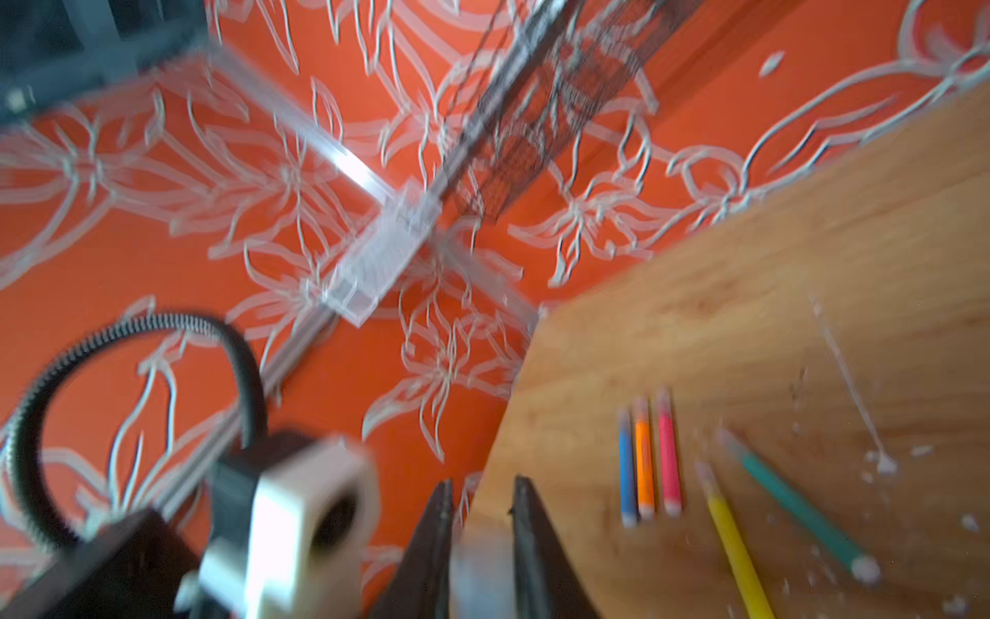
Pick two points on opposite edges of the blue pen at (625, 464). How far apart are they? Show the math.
Physical size ≈ 13.3 cm
Edges: (622, 410), (630, 526)
Size in the image = √((630 - 622)² + (526 - 410)²) = 116 px
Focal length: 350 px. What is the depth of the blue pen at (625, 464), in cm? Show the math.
Depth = focal length × physical size / size in the image = 350 × 13.3 / 116 = 40.1 cm
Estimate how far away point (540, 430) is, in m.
0.606
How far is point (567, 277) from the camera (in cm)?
79.7
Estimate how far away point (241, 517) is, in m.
0.106
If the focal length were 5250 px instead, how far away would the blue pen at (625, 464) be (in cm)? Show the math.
Depth = focal length × physical size / size in the image = 5250 × 13.3 / 116 = 601.9 cm
